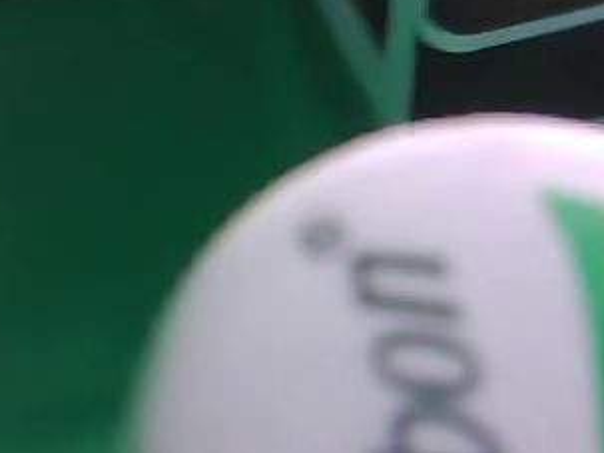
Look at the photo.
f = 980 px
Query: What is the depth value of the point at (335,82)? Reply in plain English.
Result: The point at (335,82) is at a depth of 600 mm.
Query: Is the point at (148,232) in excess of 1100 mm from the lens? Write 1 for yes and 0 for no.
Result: 0
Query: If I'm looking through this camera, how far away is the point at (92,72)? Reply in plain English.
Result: The photo places the point at (92,72) at a depth of 605 mm.
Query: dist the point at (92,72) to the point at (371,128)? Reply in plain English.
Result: A string stretched from the point at (92,72) to the point at (371,128) would measure 171 mm.
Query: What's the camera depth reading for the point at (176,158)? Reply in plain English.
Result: The distance between the lens and the point at (176,158) is 564 mm.
